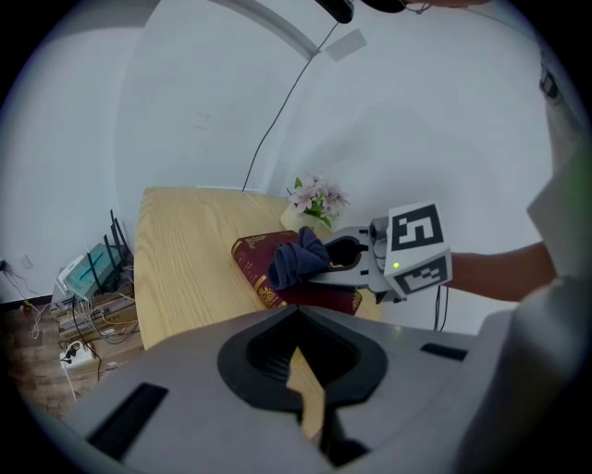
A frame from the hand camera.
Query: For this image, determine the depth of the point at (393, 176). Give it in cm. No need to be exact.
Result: 40 centimeters
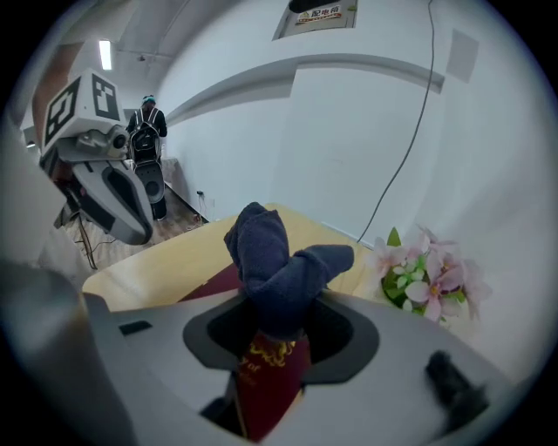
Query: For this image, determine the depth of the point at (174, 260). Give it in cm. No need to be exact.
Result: 21 centimeters
